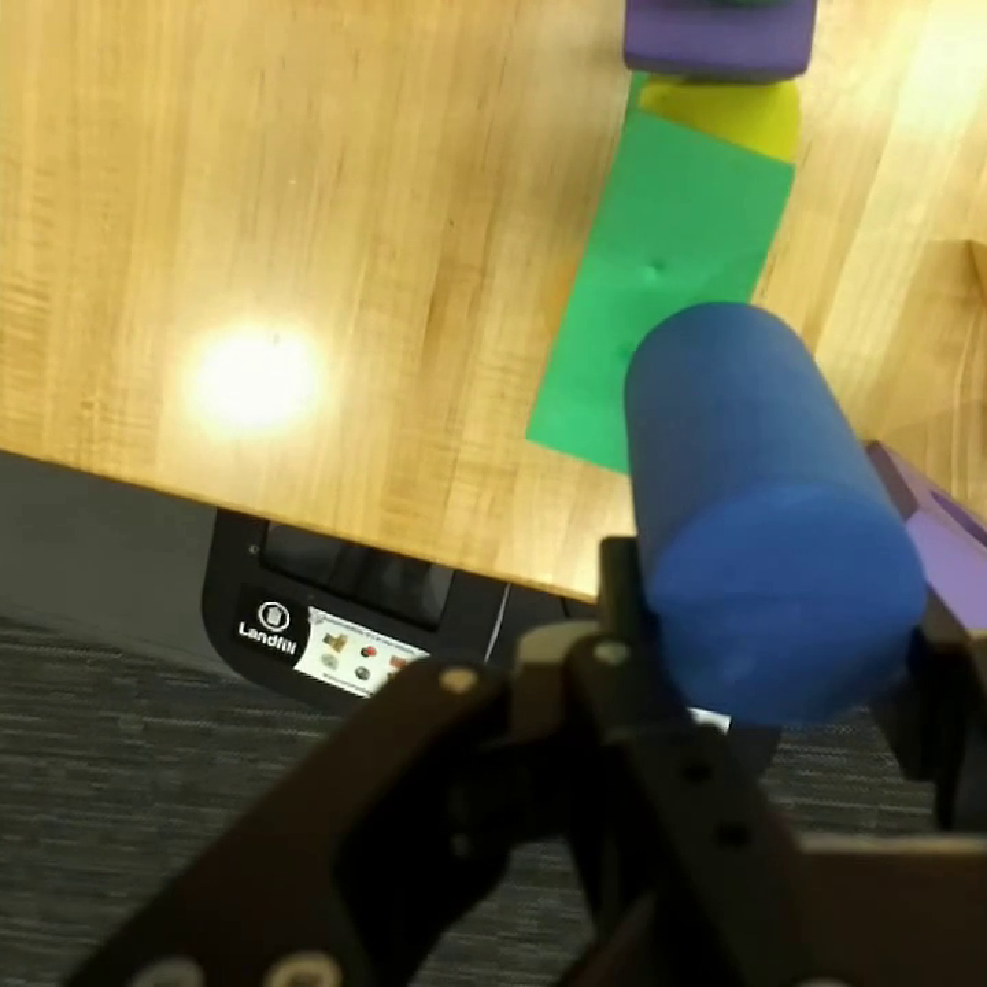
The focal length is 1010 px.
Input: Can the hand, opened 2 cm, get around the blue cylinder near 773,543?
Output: Nope.
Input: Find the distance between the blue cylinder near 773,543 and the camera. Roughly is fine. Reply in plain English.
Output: The camera sees the blue cylinder near 773,543 at a depth of 13 cm.
